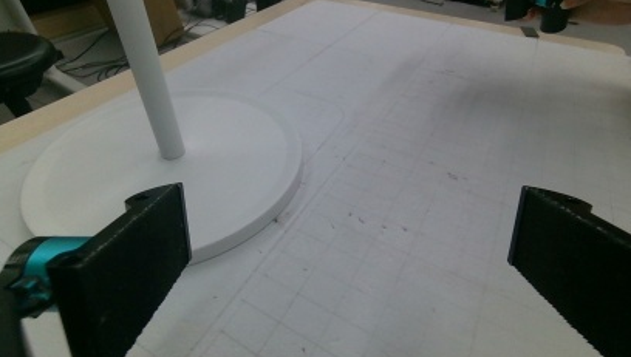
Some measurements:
1. What is the depth value of the point at <382, 316>?
Roughly 18.6 cm.
2. Is the point at <214, 144> less than 16 cm away from where the picture was taken? (yes/no)
No.
3. Estimate the camera's range to the point at <435, 176>.
Around 27.5 cm.
